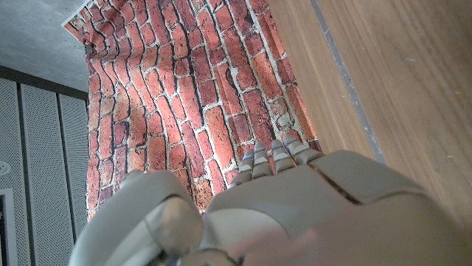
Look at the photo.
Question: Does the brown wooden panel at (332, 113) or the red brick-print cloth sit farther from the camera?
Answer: The red brick-print cloth.

